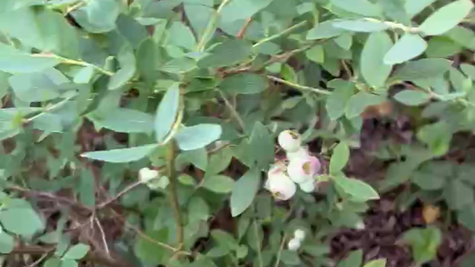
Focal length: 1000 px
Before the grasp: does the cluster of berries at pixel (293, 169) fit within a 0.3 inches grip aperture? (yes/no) no
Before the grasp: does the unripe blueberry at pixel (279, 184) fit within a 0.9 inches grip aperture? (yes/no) yes
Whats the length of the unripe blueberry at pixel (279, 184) 0.5 inches
